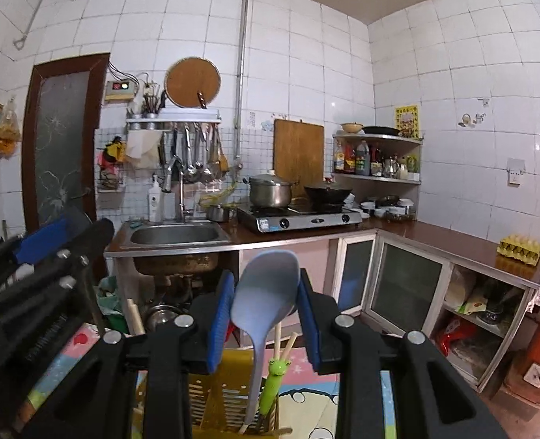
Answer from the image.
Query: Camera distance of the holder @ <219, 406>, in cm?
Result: 22.0
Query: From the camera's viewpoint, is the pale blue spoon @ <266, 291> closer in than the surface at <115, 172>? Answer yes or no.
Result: Yes.
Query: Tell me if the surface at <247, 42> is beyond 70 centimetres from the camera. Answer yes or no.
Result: Yes.
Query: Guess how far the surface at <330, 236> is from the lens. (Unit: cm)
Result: 129.1
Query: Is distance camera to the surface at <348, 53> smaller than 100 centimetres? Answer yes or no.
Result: No.
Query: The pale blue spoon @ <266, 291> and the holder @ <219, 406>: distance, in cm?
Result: 23.1
